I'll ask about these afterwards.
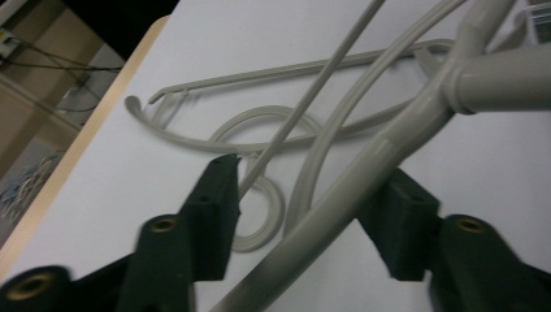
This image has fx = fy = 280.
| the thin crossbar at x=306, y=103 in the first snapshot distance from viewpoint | 10 inches |
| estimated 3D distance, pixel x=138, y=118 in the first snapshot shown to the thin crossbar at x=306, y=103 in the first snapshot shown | 9 inches |
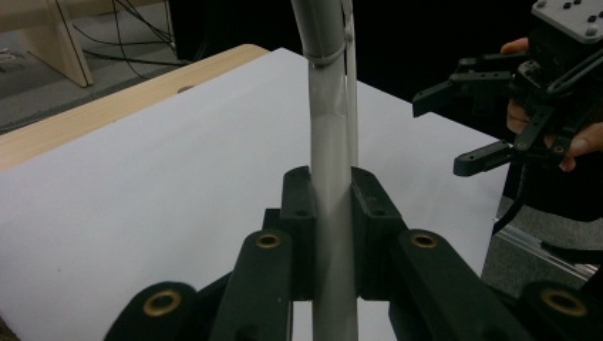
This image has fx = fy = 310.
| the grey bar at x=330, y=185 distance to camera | 4 inches |
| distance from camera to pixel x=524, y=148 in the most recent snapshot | 9 inches |
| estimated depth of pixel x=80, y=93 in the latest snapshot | 58 inches |
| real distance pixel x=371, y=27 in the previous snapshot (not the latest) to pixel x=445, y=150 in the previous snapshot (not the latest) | 6 inches |
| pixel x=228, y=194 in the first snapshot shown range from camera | 3 inches |
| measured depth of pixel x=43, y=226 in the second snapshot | 12 inches |
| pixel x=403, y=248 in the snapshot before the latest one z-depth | 3 inches |
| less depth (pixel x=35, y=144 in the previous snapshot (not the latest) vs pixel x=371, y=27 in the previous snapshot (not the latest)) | pixel x=371, y=27 in the previous snapshot (not the latest) |
